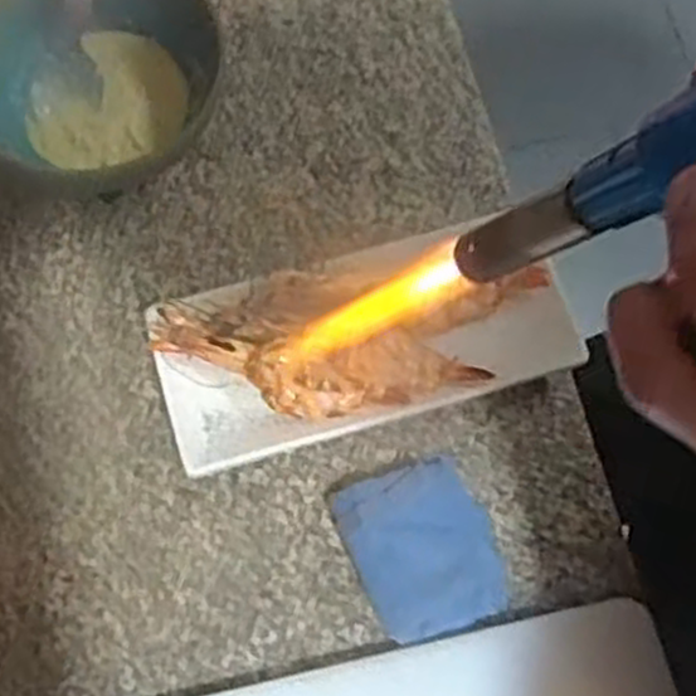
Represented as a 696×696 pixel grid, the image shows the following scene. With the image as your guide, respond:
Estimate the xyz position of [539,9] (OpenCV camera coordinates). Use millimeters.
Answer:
(326, -584, 1694)

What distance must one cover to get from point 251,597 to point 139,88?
12.14 inches

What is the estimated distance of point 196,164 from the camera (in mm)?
614

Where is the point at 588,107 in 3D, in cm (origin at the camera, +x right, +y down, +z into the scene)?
(39.1, -39.7, 163.6)

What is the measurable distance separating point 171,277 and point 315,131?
5.29 inches

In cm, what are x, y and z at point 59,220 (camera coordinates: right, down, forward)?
(-18.0, -7.9, 59.7)

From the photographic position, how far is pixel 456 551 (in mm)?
534

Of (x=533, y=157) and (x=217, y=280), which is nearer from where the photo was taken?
(x=217, y=280)

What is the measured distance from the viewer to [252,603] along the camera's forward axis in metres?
0.552

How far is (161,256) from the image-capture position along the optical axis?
0.594 m

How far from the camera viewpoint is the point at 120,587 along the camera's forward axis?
54.9 centimetres

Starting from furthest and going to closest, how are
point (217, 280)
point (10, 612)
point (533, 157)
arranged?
point (533, 157), point (217, 280), point (10, 612)

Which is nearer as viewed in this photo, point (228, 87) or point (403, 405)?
point (403, 405)

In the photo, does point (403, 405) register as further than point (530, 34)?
No

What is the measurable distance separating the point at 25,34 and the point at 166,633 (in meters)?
0.374

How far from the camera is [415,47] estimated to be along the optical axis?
65.2 centimetres

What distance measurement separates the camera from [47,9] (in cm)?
60.7

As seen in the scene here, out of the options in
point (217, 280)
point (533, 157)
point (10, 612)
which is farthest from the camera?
point (533, 157)

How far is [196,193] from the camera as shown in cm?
60.9

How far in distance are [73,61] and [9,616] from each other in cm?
33.2

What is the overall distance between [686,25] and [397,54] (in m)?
1.245

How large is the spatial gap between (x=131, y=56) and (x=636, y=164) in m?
0.396

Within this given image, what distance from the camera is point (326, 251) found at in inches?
23.90
